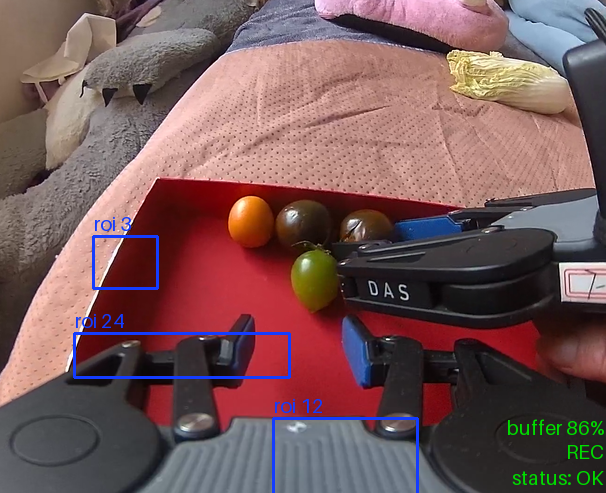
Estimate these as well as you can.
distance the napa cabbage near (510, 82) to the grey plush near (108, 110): 0.746 m
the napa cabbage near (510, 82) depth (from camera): 0.388 m
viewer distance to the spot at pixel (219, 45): 0.813 m
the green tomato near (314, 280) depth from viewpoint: 0.191 m
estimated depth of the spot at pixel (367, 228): 0.211 m
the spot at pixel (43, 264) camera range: 0.491 m
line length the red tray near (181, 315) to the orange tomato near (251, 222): 0.072 m
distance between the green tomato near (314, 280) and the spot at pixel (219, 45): 0.873 m
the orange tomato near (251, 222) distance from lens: 0.214 m
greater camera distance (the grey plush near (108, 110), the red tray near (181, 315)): the grey plush
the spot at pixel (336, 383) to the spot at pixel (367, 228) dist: 0.094 m
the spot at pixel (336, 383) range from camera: 0.180 m
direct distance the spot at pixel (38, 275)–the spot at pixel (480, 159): 0.692 m
